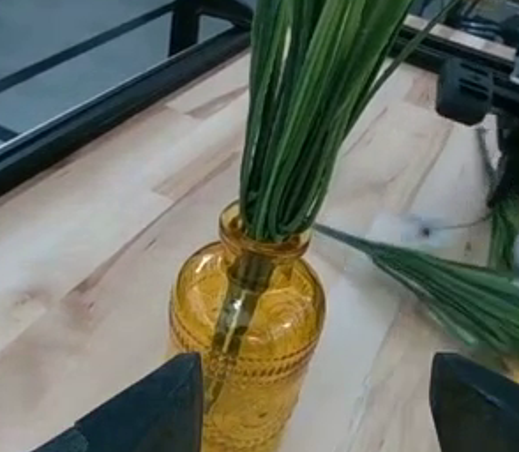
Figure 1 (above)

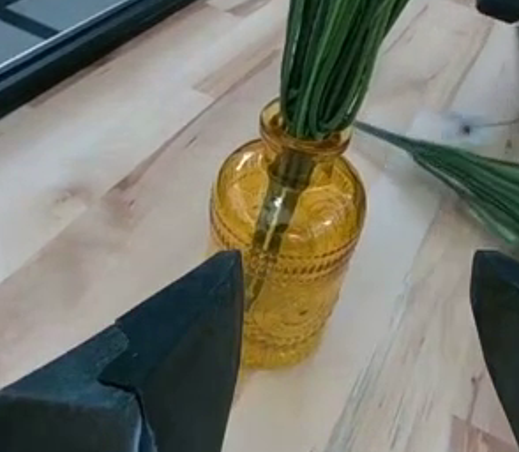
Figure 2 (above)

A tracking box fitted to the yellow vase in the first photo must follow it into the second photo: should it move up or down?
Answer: up
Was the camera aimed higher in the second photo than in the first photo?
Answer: no
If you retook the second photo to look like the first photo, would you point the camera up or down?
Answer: up
